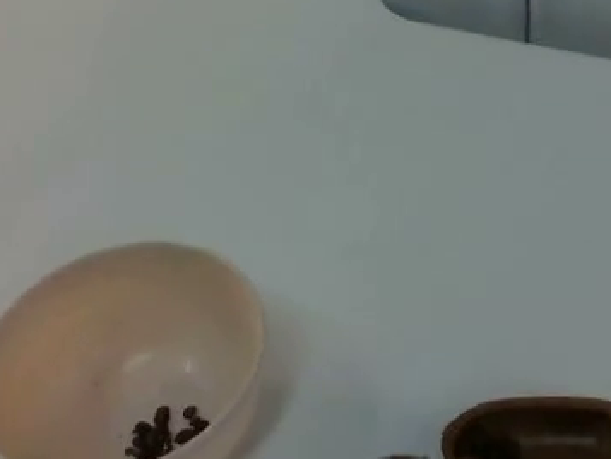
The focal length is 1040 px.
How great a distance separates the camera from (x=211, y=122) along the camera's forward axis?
0.739 metres

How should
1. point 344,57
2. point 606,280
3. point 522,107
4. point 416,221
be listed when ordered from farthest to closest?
1. point 344,57
2. point 522,107
3. point 416,221
4. point 606,280

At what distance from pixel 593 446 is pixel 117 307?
261mm

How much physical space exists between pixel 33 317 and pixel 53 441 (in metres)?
0.065

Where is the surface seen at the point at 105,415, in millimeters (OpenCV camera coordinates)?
(-108, 100, 566)

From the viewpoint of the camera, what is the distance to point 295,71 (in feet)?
2.515

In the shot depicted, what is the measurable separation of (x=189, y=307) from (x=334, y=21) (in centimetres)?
31.9

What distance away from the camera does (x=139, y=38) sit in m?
0.826

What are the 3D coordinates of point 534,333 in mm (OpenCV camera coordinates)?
(125, 57, 564)

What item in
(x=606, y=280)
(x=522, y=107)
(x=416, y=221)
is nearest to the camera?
(x=606, y=280)

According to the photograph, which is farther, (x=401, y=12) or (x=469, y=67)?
(x=401, y=12)

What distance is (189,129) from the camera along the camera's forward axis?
738 mm

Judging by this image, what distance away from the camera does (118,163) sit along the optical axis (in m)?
0.723

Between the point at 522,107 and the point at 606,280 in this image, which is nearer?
the point at 606,280

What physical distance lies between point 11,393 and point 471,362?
0.782 feet

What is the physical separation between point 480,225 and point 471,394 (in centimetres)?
12.5

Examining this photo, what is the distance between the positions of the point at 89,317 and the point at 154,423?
68mm

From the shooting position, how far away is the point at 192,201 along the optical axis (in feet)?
2.241

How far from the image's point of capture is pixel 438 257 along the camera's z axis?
0.614m

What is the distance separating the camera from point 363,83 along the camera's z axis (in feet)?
2.438

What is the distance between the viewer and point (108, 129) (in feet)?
2.463

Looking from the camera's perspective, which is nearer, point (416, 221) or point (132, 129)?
point (416, 221)

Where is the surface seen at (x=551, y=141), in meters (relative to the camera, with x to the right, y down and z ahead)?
(0.159, -0.057, 0.670)
